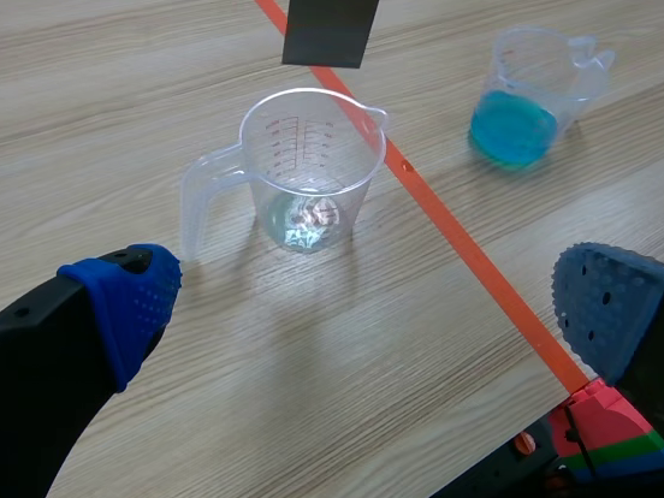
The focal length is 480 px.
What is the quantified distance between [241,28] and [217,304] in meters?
0.321

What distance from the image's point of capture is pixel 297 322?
324 mm

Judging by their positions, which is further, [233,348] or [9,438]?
[233,348]

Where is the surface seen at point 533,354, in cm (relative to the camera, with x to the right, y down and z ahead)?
(14.1, 7.4, 33.1)

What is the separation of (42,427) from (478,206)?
1.221 ft

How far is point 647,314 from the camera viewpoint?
84mm

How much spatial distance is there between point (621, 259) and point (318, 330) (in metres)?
0.247

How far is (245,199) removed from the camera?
1.227ft

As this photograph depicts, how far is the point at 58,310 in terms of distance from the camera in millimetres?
75

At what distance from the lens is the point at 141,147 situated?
391 millimetres

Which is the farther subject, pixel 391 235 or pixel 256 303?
pixel 391 235

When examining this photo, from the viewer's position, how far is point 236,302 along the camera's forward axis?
32.7cm

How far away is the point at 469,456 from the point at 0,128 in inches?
17.11

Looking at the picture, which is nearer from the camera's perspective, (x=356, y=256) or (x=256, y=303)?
(x=256, y=303)

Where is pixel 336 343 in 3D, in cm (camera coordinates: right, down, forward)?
(0.3, 6.4, 31.9)

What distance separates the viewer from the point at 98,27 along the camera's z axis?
46.8 cm

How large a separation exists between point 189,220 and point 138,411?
4.80 inches

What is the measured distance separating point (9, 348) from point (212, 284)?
0.269 metres

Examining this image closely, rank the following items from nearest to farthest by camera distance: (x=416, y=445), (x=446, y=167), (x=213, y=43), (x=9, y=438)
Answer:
(x=9, y=438) → (x=416, y=445) → (x=446, y=167) → (x=213, y=43)

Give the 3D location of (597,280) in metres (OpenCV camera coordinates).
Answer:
(0.055, 0.007, 0.097)

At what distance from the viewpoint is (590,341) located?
3.94 inches

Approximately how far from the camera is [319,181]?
0.382m

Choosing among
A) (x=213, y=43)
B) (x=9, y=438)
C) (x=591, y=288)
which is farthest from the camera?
(x=213, y=43)
